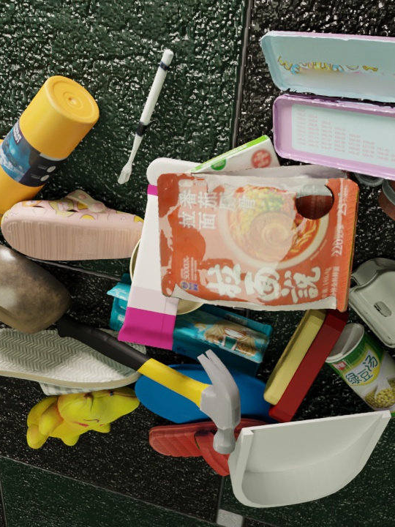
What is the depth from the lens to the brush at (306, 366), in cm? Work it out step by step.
Opposite edges: (331, 309), (270, 416)
Actual size parallel to the image plane ≈ 15.9 cm
Apparent size = sqrt((331 - 270)^2 + (416 - 309)^2) = 123 px
Focal length ≈ 670 px
Distance = focal length * actual size / apparent size = 670 * 15.9 / 123 = 86.6 cm
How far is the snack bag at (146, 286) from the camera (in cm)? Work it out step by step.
Opposite edges: (155, 188), (124, 341)
Actual size parallel to the image plane ≈ 19.4 cm
Apparent size = sqrt((155 - 124)^2 + (341 - 188)^2) = 156 px
Distance = focal length * actual size / apparent size = 670 * 19.4 / 156 = 83.3 cm
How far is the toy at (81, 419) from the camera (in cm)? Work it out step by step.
Opposite edges: (26, 419), (138, 407)
Actual size parallel to the image plane ≈ 18.3 cm
Apparent size = sqrt((138 - 26)^2 + (419 - 407)^2) = 113 px
Distance = focal length * actual size / apparent size = 670 * 18.3 / 113 = 108.5 cm
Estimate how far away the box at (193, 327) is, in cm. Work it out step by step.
Opposite edges: (107, 293), (265, 351)
Actual size parallel to the image plane ≈ 23.3 cm
Apparent size = sqrt((265 - 107)^2 + (351 - 293)^2) = 168 px
Distance = focal length * actual size / apparent size = 670 * 23.3 / 168 = 92.9 cm
